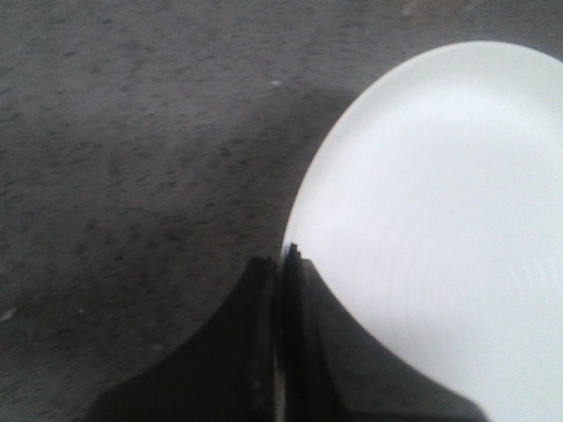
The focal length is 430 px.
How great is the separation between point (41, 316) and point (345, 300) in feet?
0.39

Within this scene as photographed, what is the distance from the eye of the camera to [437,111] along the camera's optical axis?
0.18 m

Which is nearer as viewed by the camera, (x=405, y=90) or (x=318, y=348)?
(x=318, y=348)

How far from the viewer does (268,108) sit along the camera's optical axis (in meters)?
0.24

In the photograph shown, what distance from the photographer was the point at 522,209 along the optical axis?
0.19 m

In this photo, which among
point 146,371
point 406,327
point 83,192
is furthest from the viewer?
point 83,192

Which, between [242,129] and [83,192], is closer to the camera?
[83,192]

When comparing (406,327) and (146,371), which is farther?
(406,327)

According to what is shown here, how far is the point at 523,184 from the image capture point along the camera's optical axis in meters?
0.19

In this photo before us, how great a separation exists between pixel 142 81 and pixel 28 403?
14.6 centimetres

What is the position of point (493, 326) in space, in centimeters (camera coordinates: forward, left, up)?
(17.5, -8.5, -5.4)

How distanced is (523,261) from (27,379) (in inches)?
8.00

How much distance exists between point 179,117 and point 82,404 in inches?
5.19

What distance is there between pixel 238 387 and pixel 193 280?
144 millimetres

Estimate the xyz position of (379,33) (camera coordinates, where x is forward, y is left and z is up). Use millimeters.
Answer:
(284, -64, 103)

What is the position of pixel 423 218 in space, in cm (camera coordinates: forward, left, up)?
(17.1, -5.6, -1.1)

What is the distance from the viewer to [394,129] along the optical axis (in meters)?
0.17

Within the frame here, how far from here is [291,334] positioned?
96 millimetres

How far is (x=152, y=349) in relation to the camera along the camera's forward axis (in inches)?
7.31

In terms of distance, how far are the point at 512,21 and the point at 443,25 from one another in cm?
7.5

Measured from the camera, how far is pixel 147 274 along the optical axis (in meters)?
0.19

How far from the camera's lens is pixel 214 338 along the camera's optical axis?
7.8 centimetres

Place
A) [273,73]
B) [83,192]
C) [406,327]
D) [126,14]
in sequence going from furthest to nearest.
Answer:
[273,73] → [126,14] → [83,192] → [406,327]
